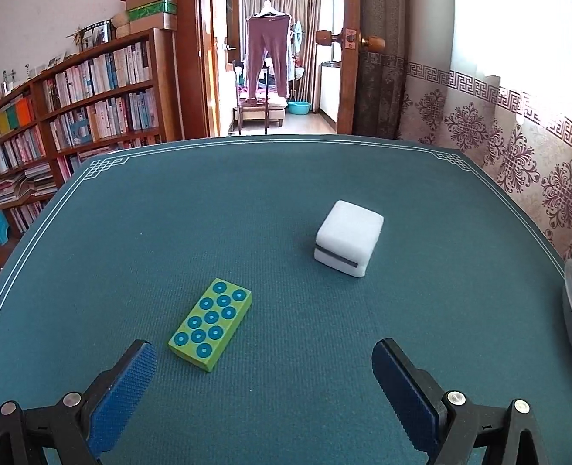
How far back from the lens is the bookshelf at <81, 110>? 1019 mm
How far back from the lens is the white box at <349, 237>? 204 mm
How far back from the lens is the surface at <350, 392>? 138 mm
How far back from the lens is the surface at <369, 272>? 215 mm
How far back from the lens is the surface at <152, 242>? 232 mm
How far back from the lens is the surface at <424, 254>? 236 mm
